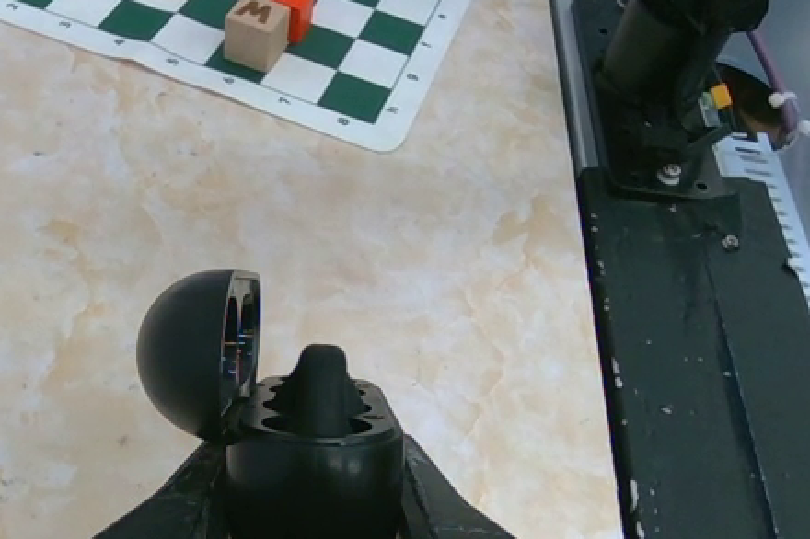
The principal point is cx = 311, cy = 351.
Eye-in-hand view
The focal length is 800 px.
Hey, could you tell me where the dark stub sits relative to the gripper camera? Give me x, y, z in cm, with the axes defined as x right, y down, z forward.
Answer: 0.1, 0.5, 10.9
